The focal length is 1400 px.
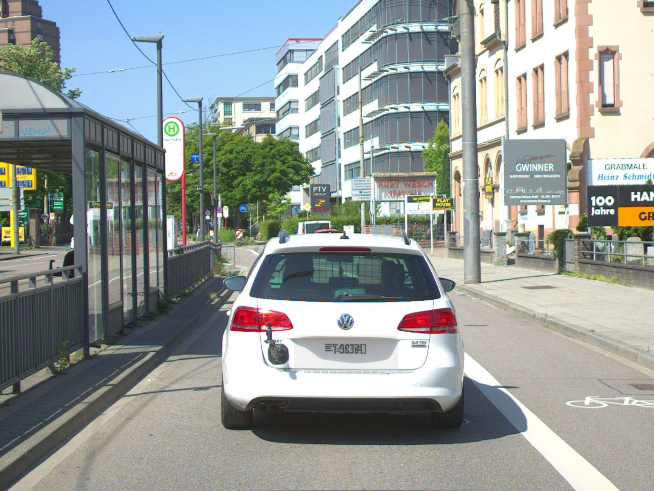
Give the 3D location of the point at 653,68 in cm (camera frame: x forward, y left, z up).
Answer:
(4694, -1098, 590)

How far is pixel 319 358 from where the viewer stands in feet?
29.3

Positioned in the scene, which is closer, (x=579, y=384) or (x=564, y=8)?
(x=579, y=384)

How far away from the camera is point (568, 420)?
1104 cm

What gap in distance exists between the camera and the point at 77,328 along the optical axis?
14.0m

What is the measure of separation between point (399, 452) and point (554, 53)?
4449 centimetres

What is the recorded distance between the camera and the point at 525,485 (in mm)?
8283

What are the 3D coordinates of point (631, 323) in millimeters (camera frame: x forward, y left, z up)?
(19517, -4258, -1086)

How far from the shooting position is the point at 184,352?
16.8 metres

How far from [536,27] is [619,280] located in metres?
26.9

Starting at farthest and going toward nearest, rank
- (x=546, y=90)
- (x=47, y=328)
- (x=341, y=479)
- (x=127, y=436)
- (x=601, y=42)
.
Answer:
(x=546, y=90) > (x=601, y=42) > (x=47, y=328) > (x=127, y=436) > (x=341, y=479)

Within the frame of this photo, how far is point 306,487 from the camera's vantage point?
26.8ft

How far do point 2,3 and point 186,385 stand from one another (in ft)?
12.8

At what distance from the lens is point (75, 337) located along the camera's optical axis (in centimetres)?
1389

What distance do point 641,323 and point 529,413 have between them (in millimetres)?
8491

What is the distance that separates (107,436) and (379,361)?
88.3 inches

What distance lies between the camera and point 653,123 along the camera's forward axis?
47003 mm

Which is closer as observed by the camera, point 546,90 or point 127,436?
point 127,436

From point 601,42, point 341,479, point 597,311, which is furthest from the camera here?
point 601,42

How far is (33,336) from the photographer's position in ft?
39.3

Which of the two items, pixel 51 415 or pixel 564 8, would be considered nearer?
pixel 51 415

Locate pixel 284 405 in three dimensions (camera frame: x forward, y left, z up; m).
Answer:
(8.88, 0.27, -1.01)

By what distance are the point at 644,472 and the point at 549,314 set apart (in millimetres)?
13900
